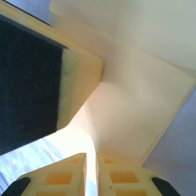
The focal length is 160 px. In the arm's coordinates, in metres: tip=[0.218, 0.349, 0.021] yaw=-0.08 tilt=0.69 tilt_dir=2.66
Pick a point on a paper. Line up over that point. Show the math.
Paper: pixel (135, 102)
Going straight down, the gripper lands at: (103, 151)
Offset right in the picture ~ 0.020 m
Offset up in the picture ~ 0.035 m
Picture right, in the arm's axes = (cos(yaw), sin(yaw)) = (cos(-0.08), sin(-0.08)) = (0.997, -0.080)
Picture up, in the arm's axes = (-sin(yaw), cos(yaw)) = (0.080, 0.997)
Move = offset right * picture right + offset up * picture up = 0.020 * (0.997, -0.080) + 0.035 * (0.080, 0.997) = (0.023, 0.033) m
Target = tip + move = (0.218, 0.349) + (0.023, 0.033) = (0.241, 0.382) m
Distance to move = sqrt(0.023**2 + 0.033**2) = 0.040 m
Lined up before moving (within 0.02 m)? 0.040 >= 0.02, so no
